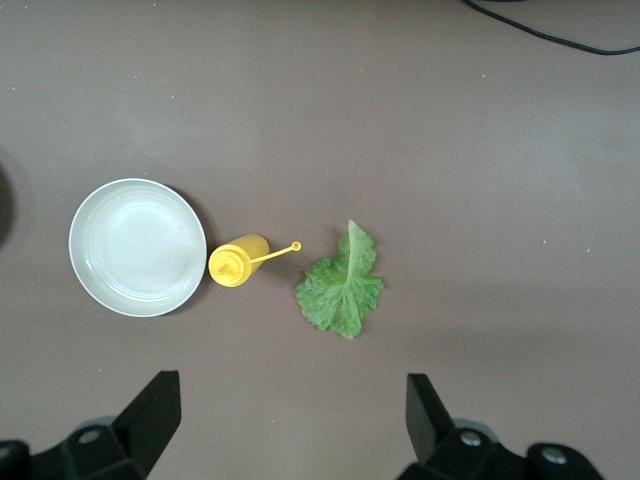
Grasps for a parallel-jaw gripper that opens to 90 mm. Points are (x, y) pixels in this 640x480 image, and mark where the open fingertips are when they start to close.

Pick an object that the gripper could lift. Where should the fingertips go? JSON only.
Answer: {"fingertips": [[206, 262], [268, 262]]}

